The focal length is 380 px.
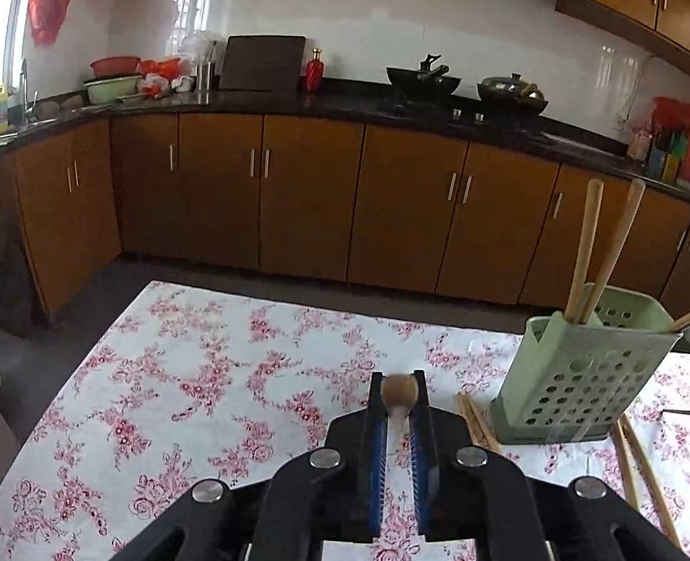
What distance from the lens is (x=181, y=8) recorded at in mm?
1597

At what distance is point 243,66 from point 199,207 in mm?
781

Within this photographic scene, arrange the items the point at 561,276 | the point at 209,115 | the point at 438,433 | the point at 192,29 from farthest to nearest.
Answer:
the point at 192,29 > the point at 561,276 > the point at 209,115 > the point at 438,433

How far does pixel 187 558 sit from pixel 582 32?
7.422ft

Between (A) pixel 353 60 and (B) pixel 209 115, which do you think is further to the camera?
(A) pixel 353 60

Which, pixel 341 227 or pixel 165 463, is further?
pixel 341 227

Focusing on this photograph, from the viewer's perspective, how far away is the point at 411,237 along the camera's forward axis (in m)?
1.494

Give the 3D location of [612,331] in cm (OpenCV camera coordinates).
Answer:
(19.1, 3.7, 22.5)

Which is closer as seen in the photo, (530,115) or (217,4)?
(530,115)

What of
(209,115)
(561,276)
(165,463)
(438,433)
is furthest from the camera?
(561,276)

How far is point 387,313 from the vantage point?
157.5 centimetres

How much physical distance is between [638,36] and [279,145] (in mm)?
1832

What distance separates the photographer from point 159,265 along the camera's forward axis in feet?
5.652

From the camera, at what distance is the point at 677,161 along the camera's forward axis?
1.376 meters

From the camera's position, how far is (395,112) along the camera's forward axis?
1.354 metres

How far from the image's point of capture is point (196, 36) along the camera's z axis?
1.610m

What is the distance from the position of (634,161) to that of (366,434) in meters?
2.260

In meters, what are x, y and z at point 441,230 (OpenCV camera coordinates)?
(0.377, -0.198, 1.463)

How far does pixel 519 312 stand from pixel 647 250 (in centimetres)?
70.2

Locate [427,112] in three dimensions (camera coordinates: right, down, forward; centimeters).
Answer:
(31.0, -67.4, 139.1)

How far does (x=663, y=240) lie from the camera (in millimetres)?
1303

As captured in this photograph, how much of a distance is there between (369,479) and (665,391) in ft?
1.669

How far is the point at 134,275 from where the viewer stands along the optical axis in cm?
161.9
